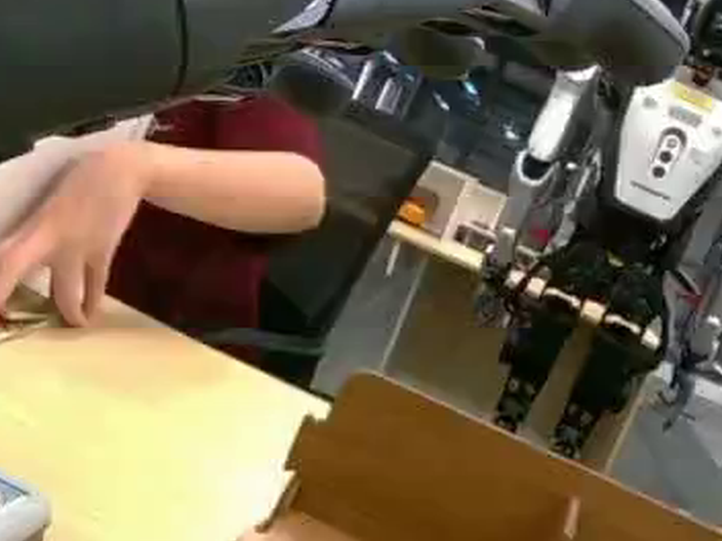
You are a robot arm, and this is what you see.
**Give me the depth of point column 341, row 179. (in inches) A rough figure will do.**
45 inches

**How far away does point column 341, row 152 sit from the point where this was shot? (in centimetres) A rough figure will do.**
115 centimetres

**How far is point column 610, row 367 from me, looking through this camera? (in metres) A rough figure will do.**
2.14 metres

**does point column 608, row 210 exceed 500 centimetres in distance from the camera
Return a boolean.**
false

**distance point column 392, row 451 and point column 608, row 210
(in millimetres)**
1863 millimetres

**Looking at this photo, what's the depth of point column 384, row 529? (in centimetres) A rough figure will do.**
33 centimetres

